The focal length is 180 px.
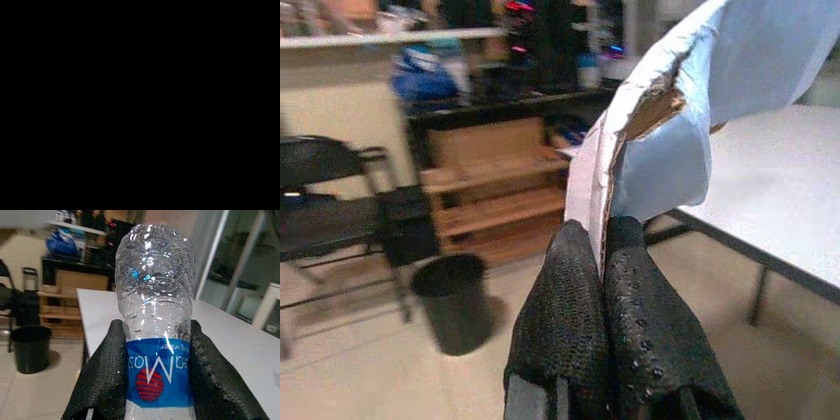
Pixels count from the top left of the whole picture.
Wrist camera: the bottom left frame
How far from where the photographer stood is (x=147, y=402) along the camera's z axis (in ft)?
0.207

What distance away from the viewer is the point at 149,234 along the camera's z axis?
0.084 metres

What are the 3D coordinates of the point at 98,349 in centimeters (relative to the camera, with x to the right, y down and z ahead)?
(-1.7, 1.5, 7.1)

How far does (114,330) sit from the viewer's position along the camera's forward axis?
0.081m

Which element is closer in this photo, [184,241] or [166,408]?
[166,408]

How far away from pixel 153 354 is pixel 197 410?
2.6cm

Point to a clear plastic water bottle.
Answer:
(153, 297)

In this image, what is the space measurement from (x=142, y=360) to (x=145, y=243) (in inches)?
2.17

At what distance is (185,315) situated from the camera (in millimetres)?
78

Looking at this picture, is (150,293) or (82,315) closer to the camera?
(150,293)

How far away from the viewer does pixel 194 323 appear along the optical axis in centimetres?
9.4

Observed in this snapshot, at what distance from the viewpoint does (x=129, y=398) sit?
0.216ft

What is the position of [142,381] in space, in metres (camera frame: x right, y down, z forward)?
(0.001, 0.025, 0.065)

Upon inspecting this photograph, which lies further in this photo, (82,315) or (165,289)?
(82,315)

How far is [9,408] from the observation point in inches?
35.02

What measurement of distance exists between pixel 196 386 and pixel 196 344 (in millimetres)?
16

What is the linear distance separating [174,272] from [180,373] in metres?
0.045

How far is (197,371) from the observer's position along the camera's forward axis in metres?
0.065
